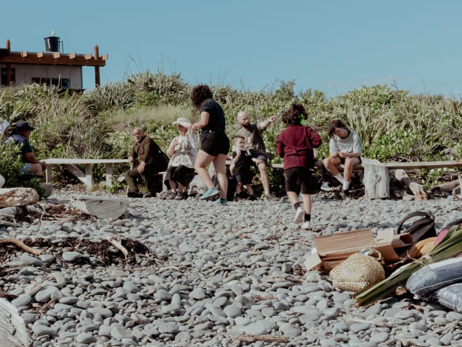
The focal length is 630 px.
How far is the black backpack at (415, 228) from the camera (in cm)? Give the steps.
Opposite edges: (396, 228), (436, 228)
Physical span ≈ 31.6 cm
Apparent span = 436 − 396 = 40 px
Depth = focal length × physical span ÷ apparent span = 630 × 31.6 ÷ 40 = 497.7 cm
